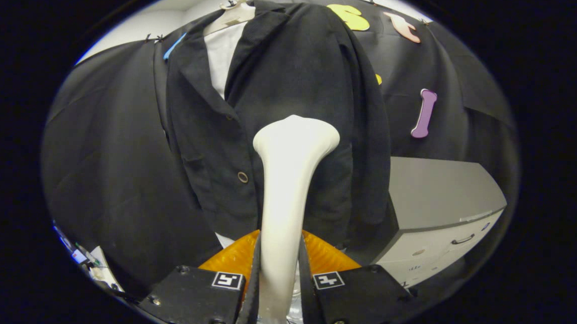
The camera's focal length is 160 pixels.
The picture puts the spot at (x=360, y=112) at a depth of 9 inches.
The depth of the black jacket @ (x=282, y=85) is 8 inches.
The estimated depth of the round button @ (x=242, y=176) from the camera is 10 inches.
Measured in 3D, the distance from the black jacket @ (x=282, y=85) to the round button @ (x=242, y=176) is 7 inches.
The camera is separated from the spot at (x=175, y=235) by 31 inches.
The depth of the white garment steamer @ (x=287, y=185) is 5 inches.
